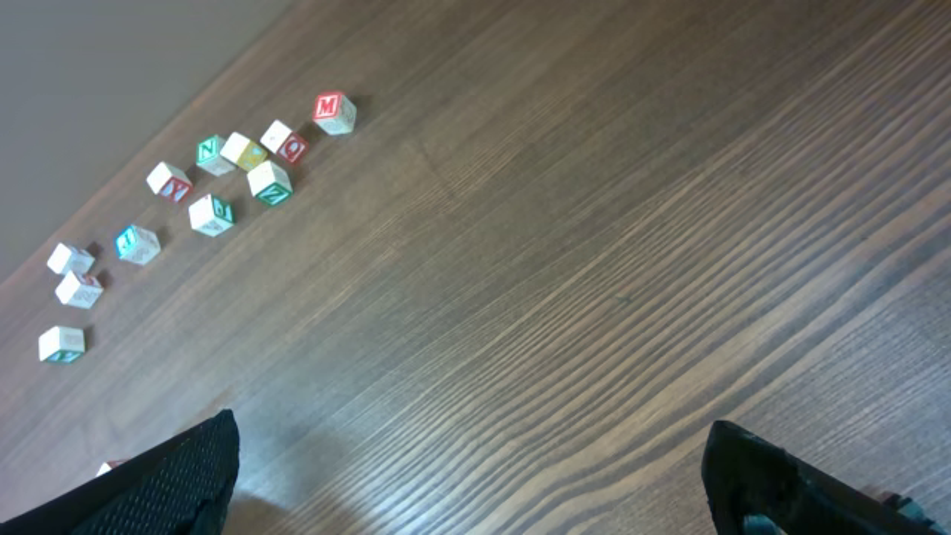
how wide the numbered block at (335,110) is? 41 mm
